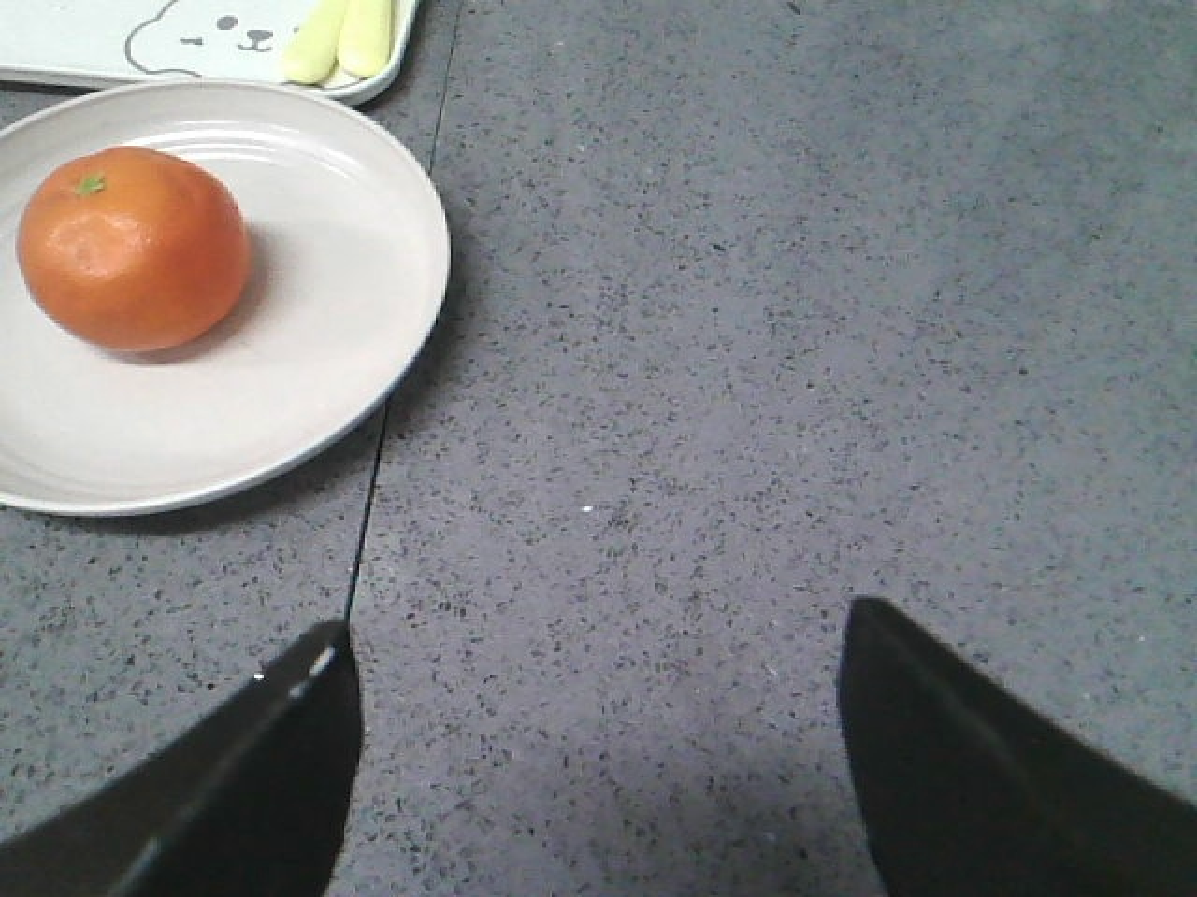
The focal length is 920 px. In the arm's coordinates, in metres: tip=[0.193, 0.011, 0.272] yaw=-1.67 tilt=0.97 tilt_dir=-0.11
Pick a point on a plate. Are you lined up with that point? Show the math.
Plate: pixel (109, 434)
Going straight down, the gripper lands at: (607, 889)
Error right in the image ≈ -0.166 m
Error up in the image ≈ 0.138 m
Image right, in the arm's axes = (cos(yaw), sin(yaw)) = (cos(-1.67), sin(-1.67)) = (-0.099, -0.995)
Image up, in the arm's axes = (-sin(yaw), cos(yaw)) = (0.995, -0.099)
Move = error right · image right + error up · image up = -0.166 · (-0.099, -0.995) + 0.138 · (0.995, -0.099) = (0.154, 0.152) m
Target = tip + move = (0.193, 0.011) + (0.154, 0.152) = (0.347, 0.163) m
Distance to move = √(0.154² + 0.152²) = 0.216 m
Lined up (within 0.02 m)? 0.216 ≥ 0.02, so no
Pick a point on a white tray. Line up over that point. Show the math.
White tray: pixel (60, 42)
Going straight down, the gripper lands at: (607, 889)
Error right in the image ≈ -0.243 m
Error up in the image ≈ 0.350 m
Image right, in the arm's axes = (cos(yaw), sin(yaw)) = (cos(-1.67), sin(-1.67)) = (-0.099, -0.995)
Image up, in the arm's axes = (-sin(yaw), cos(yaw)) = (0.995, -0.099)
Move = error right · image right + error up · image up = -0.243 · (-0.099, -0.995) + 0.350 · (0.995, -0.099) = (0.372, 0.207) m
Target = tip + move = (0.193, 0.011) + (0.372, 0.207) = (0.565, 0.218) m
Distance to move = √(0.372² + 0.207²) = 0.426 m
Lined up before the move (within 0.02 m)? 0.426 ≥ 0.02, so no
